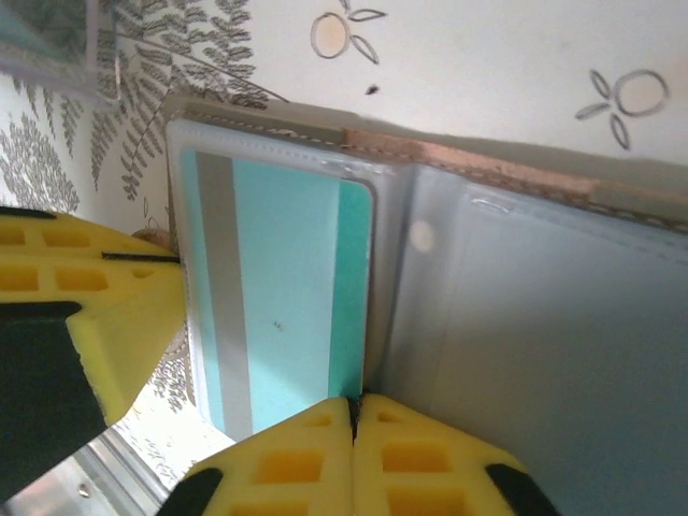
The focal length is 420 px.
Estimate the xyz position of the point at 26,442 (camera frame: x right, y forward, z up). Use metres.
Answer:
(-0.068, 0.089, -0.039)

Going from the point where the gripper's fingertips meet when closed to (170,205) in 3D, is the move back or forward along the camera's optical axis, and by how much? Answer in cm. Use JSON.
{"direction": "forward", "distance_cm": 3.2}

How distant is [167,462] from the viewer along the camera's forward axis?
0.617 feet

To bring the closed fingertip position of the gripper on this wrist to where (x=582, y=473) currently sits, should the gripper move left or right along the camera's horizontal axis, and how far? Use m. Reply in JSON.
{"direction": "right", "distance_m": 0.037}

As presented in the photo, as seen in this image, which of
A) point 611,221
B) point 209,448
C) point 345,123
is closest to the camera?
point 611,221

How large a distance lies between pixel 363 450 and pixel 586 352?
0.124 feet

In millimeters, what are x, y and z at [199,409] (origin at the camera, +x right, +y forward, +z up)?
(-47, 132, -48)

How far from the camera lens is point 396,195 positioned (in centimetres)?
7.2

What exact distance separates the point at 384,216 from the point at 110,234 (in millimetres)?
84

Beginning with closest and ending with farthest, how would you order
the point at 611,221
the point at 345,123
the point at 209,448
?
the point at 611,221 < the point at 345,123 < the point at 209,448

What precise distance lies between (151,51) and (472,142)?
0.091 m

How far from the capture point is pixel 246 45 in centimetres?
9.1

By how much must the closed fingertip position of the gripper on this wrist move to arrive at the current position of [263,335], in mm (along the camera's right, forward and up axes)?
(-21, 7, 17)

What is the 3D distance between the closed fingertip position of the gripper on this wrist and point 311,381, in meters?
0.012

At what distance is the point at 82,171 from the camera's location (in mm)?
152

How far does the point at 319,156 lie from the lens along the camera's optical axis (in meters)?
0.076

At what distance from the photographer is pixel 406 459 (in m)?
0.072

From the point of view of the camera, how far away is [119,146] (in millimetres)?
132

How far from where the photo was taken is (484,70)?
65 millimetres

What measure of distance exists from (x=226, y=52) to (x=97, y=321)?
0.214ft

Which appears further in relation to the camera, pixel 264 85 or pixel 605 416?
pixel 264 85

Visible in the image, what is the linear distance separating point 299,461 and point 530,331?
0.044 metres

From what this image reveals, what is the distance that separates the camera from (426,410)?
8.3 centimetres

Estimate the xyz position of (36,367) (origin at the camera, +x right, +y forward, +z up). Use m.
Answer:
(-0.061, 0.082, -0.022)

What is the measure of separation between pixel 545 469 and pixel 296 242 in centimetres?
6.1

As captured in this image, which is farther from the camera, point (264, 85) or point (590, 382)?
point (264, 85)

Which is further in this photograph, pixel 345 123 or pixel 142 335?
pixel 142 335
